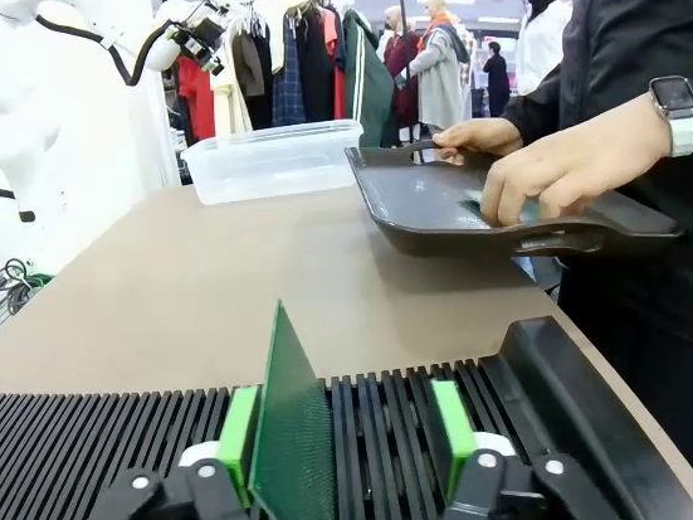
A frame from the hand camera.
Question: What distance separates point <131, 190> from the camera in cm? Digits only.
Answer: 186.2

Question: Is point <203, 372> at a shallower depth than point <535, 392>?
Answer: No.

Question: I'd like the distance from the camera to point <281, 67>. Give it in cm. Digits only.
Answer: 178.1

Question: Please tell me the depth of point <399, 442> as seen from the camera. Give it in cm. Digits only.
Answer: 22.0

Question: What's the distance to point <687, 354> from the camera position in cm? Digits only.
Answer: 35.7

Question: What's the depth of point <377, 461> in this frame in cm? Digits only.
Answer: 20.6

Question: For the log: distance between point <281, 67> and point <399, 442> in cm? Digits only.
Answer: 182.7

